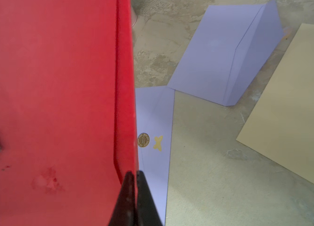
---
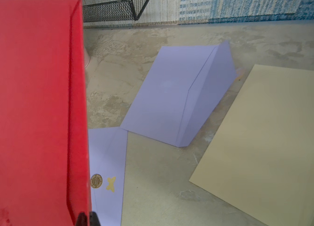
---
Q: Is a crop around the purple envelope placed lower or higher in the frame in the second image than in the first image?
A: lower
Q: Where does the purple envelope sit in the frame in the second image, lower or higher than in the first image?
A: lower
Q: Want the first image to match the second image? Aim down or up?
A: up
